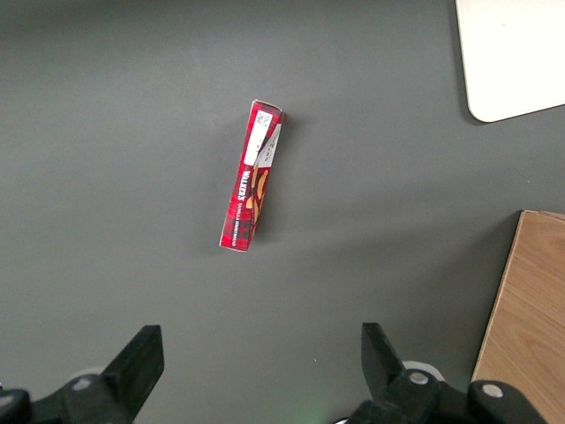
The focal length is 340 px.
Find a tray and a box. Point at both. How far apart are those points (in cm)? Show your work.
Tray: pixel (513, 53), depth ≈ 51.4 cm
Box: pixel (251, 176), depth ≈ 48.3 cm
Offset in the image plane ≈ 43.6 cm
Depth offset = 51.4 - 48.3 = 3.1 cm
Straight-line distance = √(offset in the image plane² + depth offset²) = √(43.6² + 3.1²) = 43.7 cm
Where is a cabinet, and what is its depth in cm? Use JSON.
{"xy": [526, 317], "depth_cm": 53.5}
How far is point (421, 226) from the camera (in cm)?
58.8
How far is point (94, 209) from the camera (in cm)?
59.5
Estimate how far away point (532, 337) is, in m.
0.52
